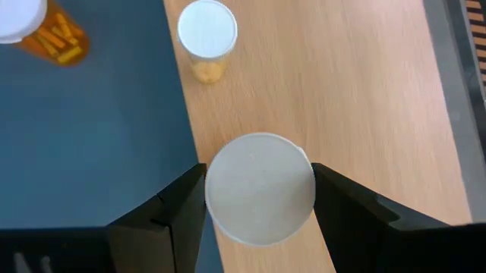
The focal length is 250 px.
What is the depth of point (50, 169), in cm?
19.5
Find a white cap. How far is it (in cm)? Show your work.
Pixel: (206, 25)
Endpoints: (178, 29), (236, 29)
Size in the image = 236 - 178 = 58 px
Actual size ≈ 2.6 cm
Depth = focal length * actual size / size in the image = 250 * 2.6 / 58 = 11.2 cm
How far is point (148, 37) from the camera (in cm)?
20.9
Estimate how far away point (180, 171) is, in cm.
20.9
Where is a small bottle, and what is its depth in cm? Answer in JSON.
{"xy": [39, 29], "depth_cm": 15.1}
